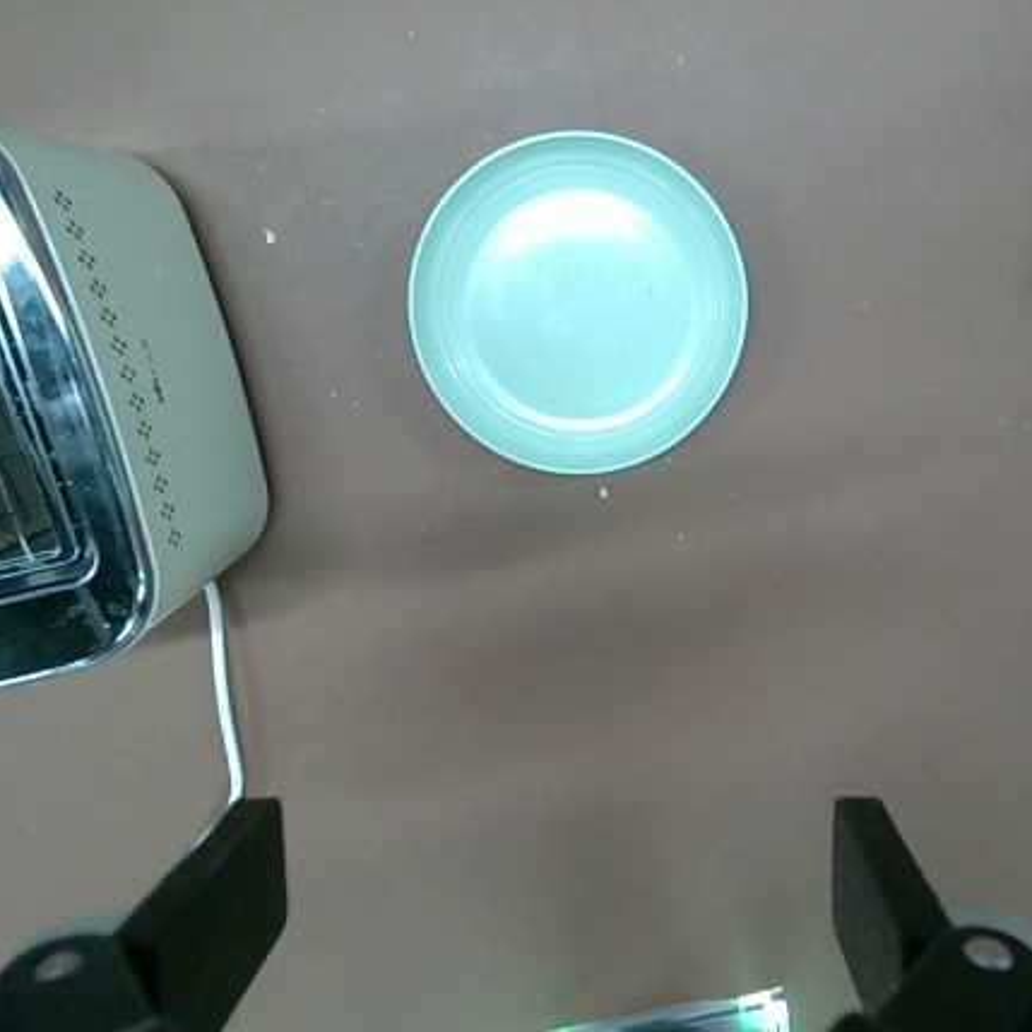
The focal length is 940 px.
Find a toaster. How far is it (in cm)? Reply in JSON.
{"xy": [27, 292], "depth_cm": 38.2}
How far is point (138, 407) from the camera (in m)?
0.428
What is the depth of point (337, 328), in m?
0.568
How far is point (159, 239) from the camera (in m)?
0.492
